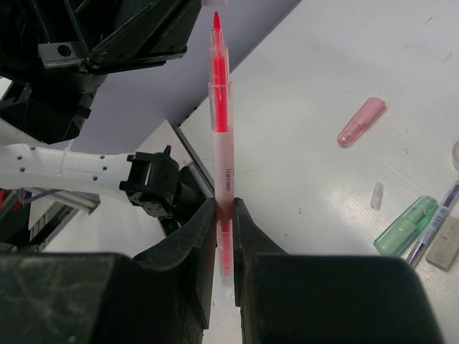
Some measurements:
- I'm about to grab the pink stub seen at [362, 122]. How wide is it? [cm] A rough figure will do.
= 3
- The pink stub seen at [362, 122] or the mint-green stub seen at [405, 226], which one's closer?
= mint-green stub
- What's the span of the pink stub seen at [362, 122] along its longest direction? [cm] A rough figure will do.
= 9
